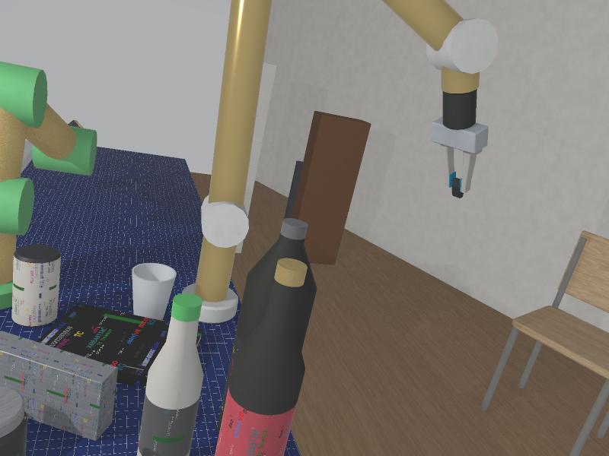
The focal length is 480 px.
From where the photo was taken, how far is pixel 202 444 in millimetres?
627

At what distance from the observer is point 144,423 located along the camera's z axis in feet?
1.742

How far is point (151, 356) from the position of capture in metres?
0.741

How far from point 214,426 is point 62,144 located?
0.615 m

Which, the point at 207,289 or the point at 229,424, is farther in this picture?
the point at 207,289

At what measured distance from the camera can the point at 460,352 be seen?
2.644 metres

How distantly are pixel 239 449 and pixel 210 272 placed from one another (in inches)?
16.94

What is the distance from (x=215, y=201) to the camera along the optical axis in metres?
0.852

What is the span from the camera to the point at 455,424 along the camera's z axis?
2.039 meters

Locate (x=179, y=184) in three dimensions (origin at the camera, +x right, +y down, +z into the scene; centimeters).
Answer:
(-45.1, -15.8, 173.2)

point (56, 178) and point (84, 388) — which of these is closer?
point (84, 388)

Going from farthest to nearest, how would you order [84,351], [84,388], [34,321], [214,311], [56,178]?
[56,178], [214,311], [34,321], [84,351], [84,388]

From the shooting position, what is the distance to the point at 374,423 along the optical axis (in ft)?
6.337

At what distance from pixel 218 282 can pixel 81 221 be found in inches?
21.05

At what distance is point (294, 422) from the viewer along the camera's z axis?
72.28 inches

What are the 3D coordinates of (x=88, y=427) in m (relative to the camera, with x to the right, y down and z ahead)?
(-0.265, 0.245, 0.590)

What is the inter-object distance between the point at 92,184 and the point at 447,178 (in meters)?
1.109
